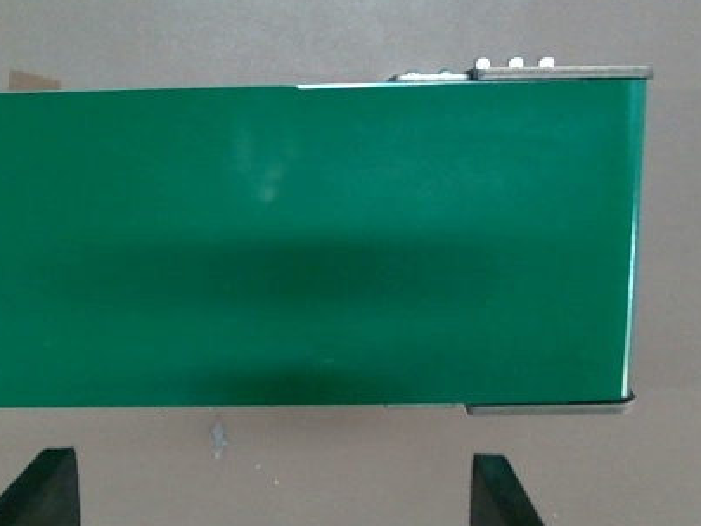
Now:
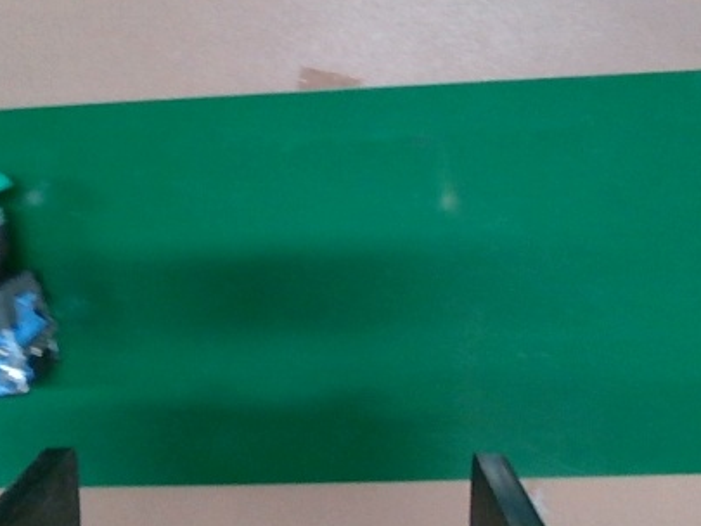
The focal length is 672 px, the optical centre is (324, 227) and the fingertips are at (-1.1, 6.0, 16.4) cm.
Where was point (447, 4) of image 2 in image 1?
[128, 20]
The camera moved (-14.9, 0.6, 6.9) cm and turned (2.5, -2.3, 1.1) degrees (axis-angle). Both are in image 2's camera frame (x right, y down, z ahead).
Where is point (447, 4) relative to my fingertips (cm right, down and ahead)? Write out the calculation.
Match in image 1: (128, 20)
Lens distortion: small
Without the rotation = (128, 20) rotated by (-2.5, 2.3, -1.1) degrees = (156, 57)
Shift in x = 156 − 447 = -291 px
Pixels from centre = 156 − 324 = -168 px
Depth = (focal length × move right − pixels from centre × move ahead) / shift = (672 × (-14.9) − (-168) × 6.9) / (-291) = (-10012.8 − (-1159.2)) / (-291) = -8853.6 / (-291) = 30.4 cm
Right of the camera = (x − centre x) × depth / focal length = (447 − 324) × 30.4 / 672 = 5.6 cm
Down from the camera = (y − centre y) × depth / focal length = (4 − 227) × 30.4 / 672 = -10.1 cm
From the fingertips = (right, down, depth) − fingertips = (5.6, -10.1, 30.4) − (-1.1, 6.0, 16.4) = (6.7, -16.1, 14.0) cm
Is that point where the fingertips would close? no
